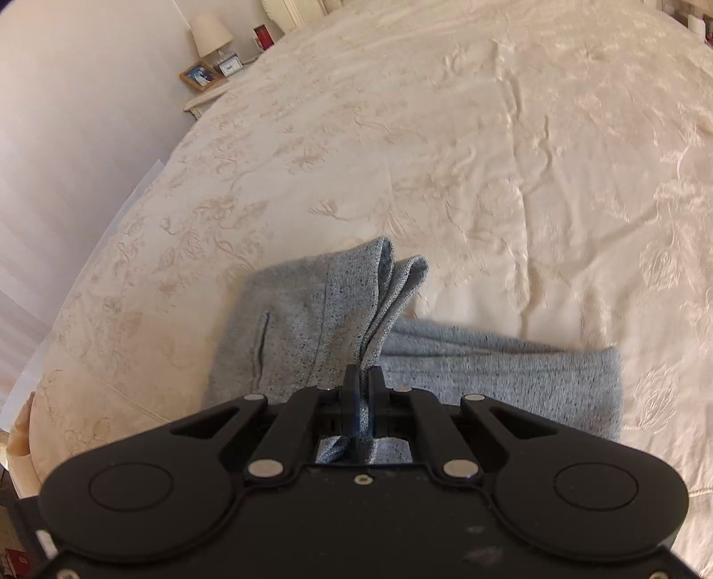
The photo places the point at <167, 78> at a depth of 1.239 m.
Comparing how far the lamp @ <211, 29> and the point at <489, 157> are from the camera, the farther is the lamp @ <211, 29>.
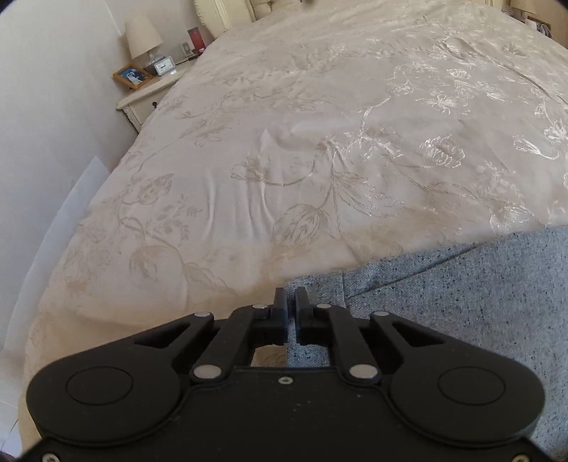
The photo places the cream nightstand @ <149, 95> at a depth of 1.100 m.
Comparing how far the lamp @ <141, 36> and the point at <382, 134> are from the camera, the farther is the lamp @ <141, 36>.
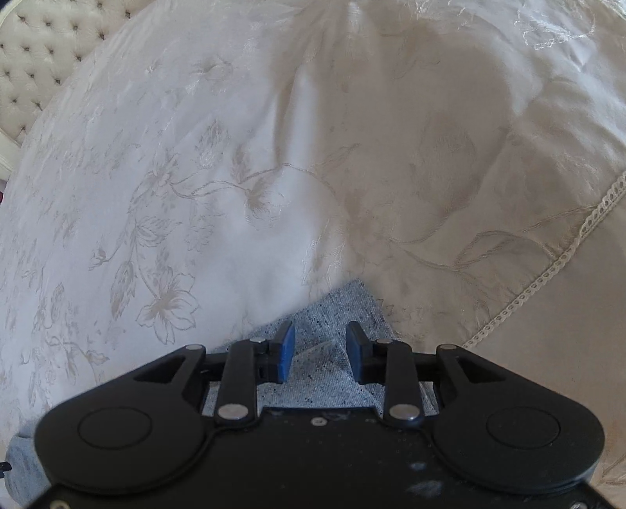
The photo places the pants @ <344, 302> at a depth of 0.190 m.
